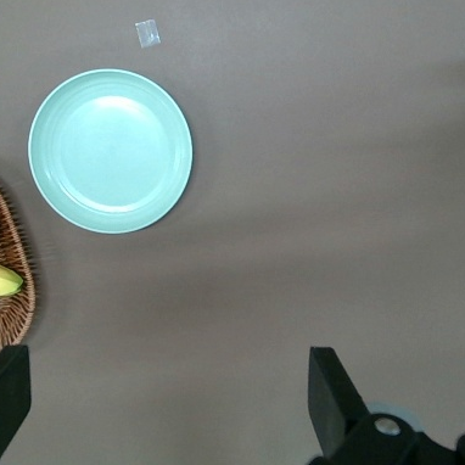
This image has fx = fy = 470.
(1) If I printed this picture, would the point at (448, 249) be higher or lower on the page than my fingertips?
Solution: Higher.
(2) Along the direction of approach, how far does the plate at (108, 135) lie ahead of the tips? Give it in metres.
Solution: Roughly 0.425 metres.
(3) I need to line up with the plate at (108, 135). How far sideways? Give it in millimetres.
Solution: Left: 104 millimetres.
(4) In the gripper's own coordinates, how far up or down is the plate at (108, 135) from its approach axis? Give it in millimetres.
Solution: Up: 77 millimetres.
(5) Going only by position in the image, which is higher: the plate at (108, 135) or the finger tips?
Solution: The plate at (108, 135).
